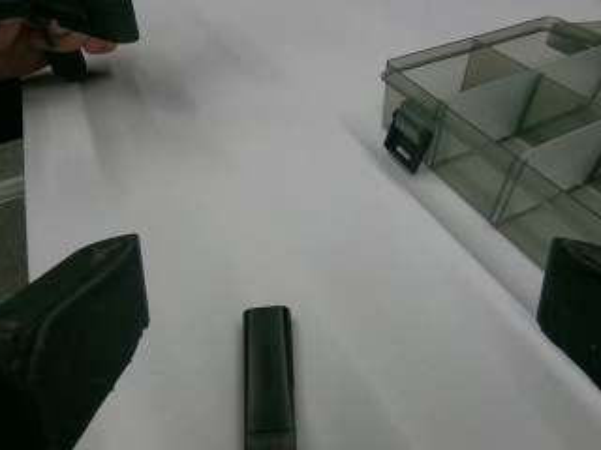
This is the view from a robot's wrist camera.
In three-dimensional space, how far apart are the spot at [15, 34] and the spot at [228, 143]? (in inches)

6.0

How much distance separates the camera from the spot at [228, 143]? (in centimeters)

24.7

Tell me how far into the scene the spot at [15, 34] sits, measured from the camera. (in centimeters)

25.6

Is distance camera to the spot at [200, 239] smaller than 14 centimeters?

no

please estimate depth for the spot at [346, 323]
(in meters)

0.163

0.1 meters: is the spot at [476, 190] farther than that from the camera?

yes

